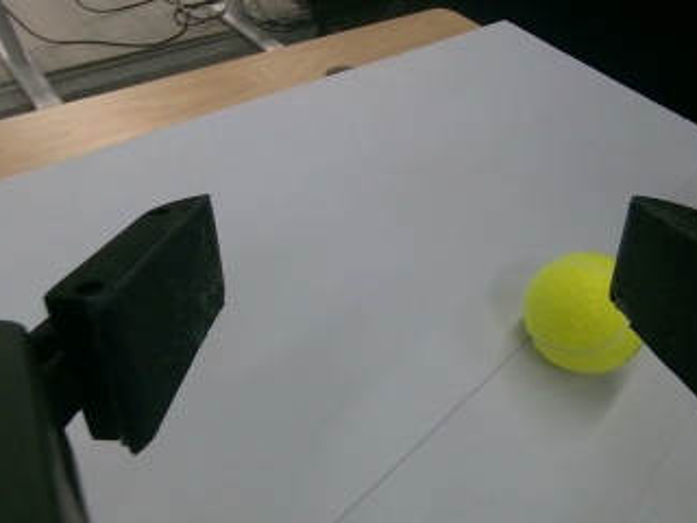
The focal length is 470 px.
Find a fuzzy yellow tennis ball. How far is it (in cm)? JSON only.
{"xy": [582, 332], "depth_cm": 23.6}
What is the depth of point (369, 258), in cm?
30.0
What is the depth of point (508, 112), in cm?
45.7
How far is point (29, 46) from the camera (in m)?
1.527
